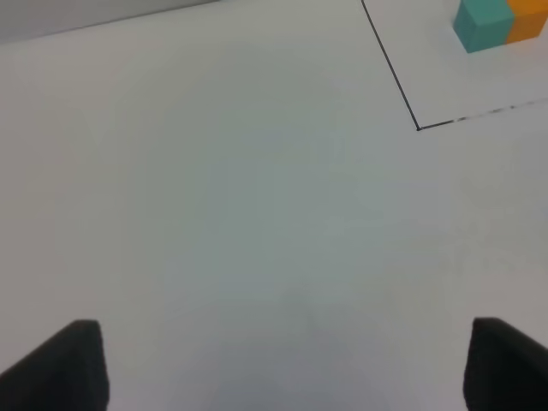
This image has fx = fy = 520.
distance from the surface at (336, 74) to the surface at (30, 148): 30.5 cm
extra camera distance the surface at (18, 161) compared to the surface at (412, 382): 12.8 cm
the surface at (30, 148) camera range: 50.9 cm
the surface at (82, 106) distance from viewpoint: 52.5 cm
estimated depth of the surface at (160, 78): 52.9 cm
